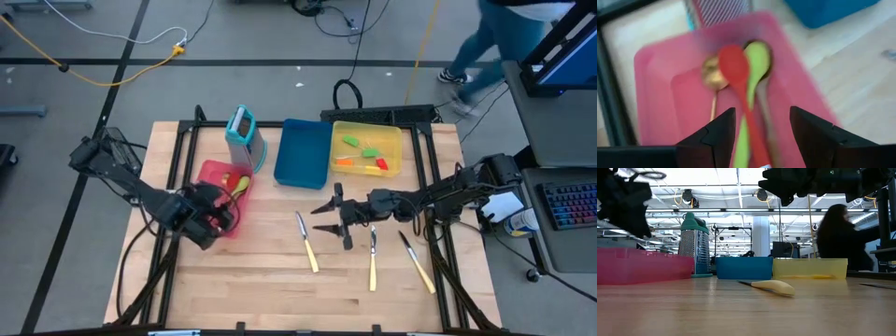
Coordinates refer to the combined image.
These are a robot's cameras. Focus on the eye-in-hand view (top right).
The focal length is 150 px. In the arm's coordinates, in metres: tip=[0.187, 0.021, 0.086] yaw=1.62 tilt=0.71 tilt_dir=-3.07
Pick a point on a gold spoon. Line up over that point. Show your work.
Gold spoon: at (712, 77)
Spot straight below the gripper: (757, 124)
Offset right in the picture: about -0.065 m
Offset up in the picture: about 0.069 m
Picture right, in the arm's axes = (cos(yaw), sin(yaw)) = (cos(1.62), sin(1.62)) = (-0.049, 0.999)
Picture up, in the arm's axes = (-sin(yaw), cos(yaw)) = (-0.999, -0.049)
Move = offset right * picture right + offset up * picture up = -0.065 * (-0.049, 0.999) + 0.069 * (-0.999, -0.049) = (-0.066, -0.068) m
Target = tip + move = (0.187, 0.021) + (-0.066, -0.068) = (0.121, -0.047) m
Distance to move = sqrt((-0.066)^2 + (-0.068)^2) = 0.095 m
Already lined up (within 0.02 m)? 0.095 >= 0.02, so no
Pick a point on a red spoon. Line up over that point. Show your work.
Red spoon: at (737, 75)
Spot straight below the gripper: (757, 124)
Offset right in the picture: about -0.025 m
Offset up in the picture: about 0.063 m
Picture right, in the arm's axes = (cos(yaw), sin(yaw)) = (cos(1.62), sin(1.62)) = (-0.049, 0.999)
Picture up, in the arm's axes = (-sin(yaw), cos(yaw)) = (-0.999, -0.049)
Move = offset right * picture right + offset up * picture up = -0.025 * (-0.049, 0.999) + 0.063 * (-0.999, -0.049) = (-0.062, -0.028) m
Target = tip + move = (0.187, 0.021) + (-0.062, -0.028) = (0.125, -0.007) m
Distance to move = sqrt((-0.062)^2 + (-0.028)^2) = 0.068 m
Already lined up (within 0.02 m)? 0.068 >= 0.02, so no
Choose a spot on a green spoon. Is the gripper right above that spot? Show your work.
Green spoon: at (758, 61)
Spot straight below the gripper: (757, 124)
Offset right in the picture: about 0.003 m
Offset up in the picture: about 0.085 m
Picture right, in the arm's axes = (cos(yaw), sin(yaw)) = (cos(1.62), sin(1.62)) = (-0.049, 0.999)
Picture up, in the arm's axes = (-sin(yaw), cos(yaw)) = (-0.999, -0.049)
Move = offset right * picture right + offset up * picture up = 0.003 * (-0.049, 0.999) + 0.085 * (-0.999, -0.049) = (-0.085, -0.001) m
Target = tip + move = (0.187, 0.021) + (-0.085, -0.001) = (0.102, 0.020) m
Distance to move = sqrt((-0.085)^2 + (-0.001)^2) = 0.085 m
Lined up (within 0.02 m)? 0.085 >= 0.02, so no
